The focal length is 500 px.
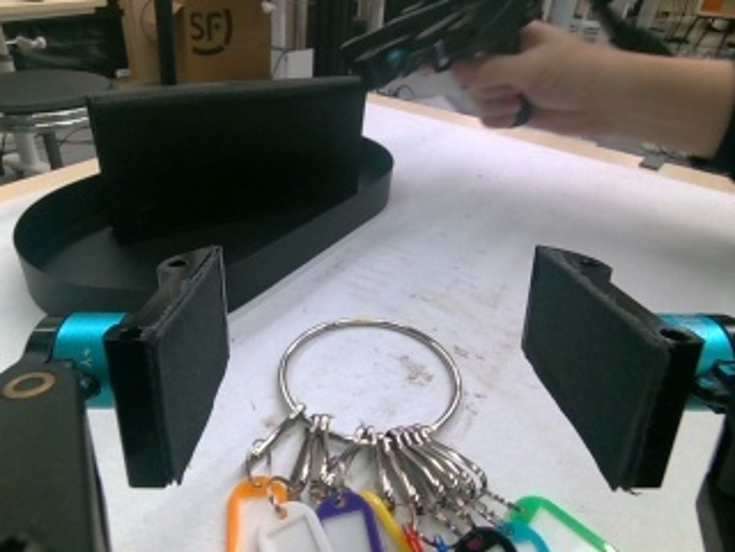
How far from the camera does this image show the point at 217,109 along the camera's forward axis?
30.9 cm

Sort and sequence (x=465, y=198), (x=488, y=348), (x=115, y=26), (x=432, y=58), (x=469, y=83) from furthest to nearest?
(x=115, y=26) > (x=465, y=198) > (x=469, y=83) > (x=432, y=58) > (x=488, y=348)

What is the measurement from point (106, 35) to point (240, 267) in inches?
109.00

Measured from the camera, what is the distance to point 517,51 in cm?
36.9

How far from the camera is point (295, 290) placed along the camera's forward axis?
11.77 inches

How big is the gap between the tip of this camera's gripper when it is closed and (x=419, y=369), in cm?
14.8

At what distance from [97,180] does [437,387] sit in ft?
0.888

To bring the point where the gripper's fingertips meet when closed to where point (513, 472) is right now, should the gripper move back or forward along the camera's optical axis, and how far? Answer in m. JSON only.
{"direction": "forward", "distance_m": 0.095}

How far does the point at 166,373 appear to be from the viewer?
2.95 inches

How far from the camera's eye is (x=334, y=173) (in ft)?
1.271

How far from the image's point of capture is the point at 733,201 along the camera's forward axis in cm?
48.4

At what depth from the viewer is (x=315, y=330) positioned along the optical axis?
26.6cm

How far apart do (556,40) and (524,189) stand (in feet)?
0.435

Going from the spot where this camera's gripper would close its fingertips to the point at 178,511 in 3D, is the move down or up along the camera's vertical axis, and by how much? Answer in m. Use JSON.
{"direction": "down", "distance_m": 0.079}

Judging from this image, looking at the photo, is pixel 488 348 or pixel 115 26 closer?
pixel 488 348

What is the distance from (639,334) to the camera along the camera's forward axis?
0.246 ft

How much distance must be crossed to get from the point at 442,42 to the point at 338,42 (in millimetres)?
1148

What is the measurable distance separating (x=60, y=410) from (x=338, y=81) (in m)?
0.329

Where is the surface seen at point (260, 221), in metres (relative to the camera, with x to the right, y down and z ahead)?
(-0.079, -0.040, 0.364)

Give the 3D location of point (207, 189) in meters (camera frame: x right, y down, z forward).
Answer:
(-0.110, -0.059, 0.335)

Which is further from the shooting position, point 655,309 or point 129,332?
point 655,309

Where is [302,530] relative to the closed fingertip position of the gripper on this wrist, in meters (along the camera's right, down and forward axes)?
(-0.024, 0.080, 0.055)

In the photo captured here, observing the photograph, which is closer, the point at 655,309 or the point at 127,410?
the point at 127,410

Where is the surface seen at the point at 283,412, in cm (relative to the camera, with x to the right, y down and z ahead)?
(-3.8, 6.1, 22.2)

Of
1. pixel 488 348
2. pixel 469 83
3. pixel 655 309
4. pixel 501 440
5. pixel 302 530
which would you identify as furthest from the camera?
pixel 469 83

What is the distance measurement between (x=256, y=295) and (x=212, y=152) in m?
0.105

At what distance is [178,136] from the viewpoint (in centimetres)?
30.4
